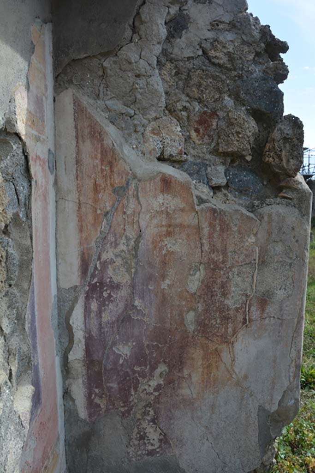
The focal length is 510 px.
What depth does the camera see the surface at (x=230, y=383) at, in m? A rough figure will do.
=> 1.8 m
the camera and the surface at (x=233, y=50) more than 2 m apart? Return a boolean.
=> False
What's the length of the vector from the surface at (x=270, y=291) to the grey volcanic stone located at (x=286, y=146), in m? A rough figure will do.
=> 0.5 m
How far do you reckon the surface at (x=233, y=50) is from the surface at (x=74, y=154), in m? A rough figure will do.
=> 0.6 m
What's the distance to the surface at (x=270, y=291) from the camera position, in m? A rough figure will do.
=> 1.8 m
